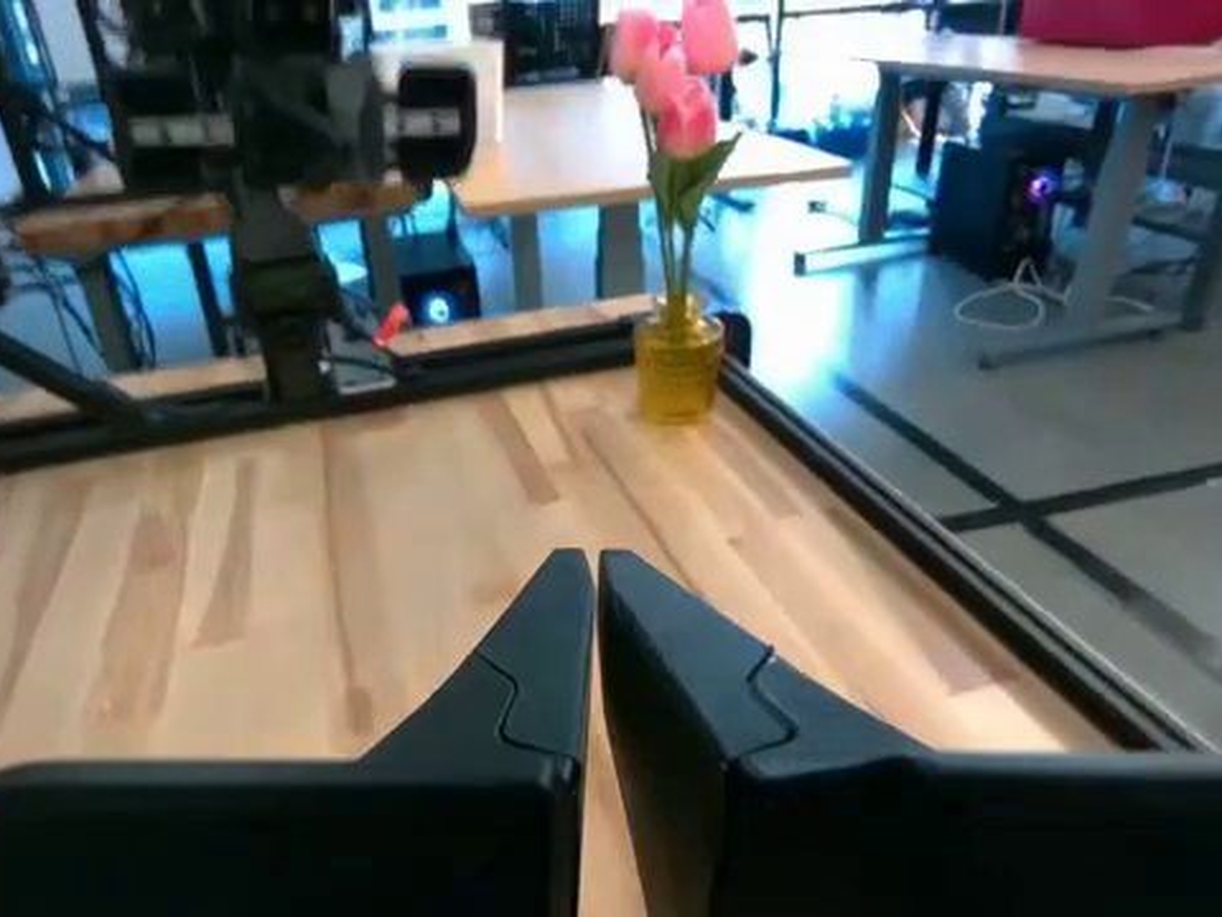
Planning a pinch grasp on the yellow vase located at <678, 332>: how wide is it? roughly 68mm
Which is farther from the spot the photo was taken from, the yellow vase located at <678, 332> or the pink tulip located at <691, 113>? the yellow vase
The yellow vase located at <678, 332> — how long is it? roughly 103mm
